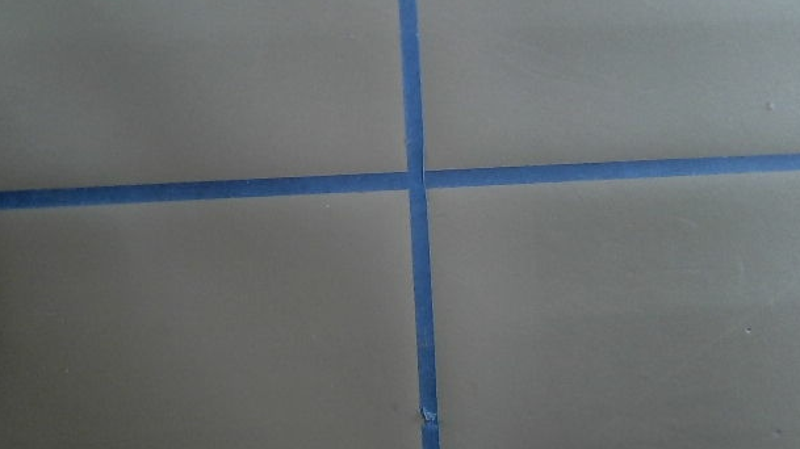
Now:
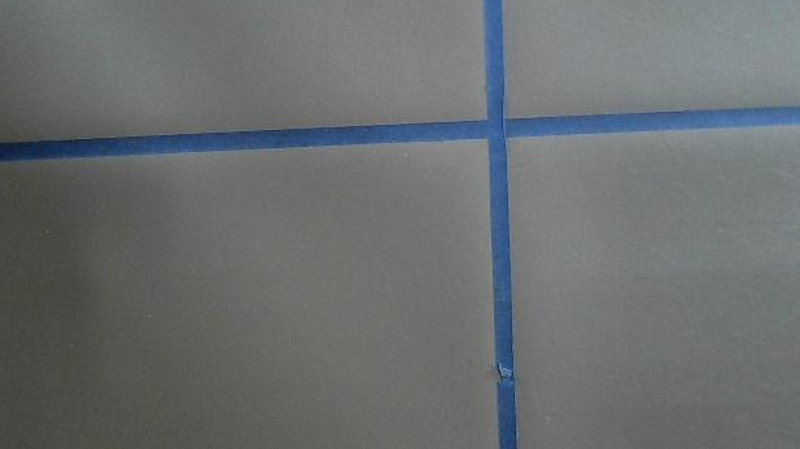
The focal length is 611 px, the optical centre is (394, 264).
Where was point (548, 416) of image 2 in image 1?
out of view
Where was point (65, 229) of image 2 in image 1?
out of view
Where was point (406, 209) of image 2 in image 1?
[329, 259]
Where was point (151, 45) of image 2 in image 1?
[66, 96]
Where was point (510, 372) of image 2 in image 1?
[434, 416]
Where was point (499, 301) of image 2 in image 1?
[422, 347]
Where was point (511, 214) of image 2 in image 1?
[432, 263]
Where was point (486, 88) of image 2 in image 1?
[406, 141]
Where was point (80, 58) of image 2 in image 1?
out of view
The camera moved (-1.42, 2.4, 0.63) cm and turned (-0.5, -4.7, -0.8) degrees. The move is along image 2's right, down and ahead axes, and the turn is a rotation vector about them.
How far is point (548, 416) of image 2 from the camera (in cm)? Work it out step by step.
Same point in image 1: out of view, so can't triangulate
Estimated depth ≈ 33.5 cm
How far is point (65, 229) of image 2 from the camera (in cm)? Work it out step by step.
Same point in image 1: out of view, so can't triangulate
Estimated depth ≈ 33.4 cm
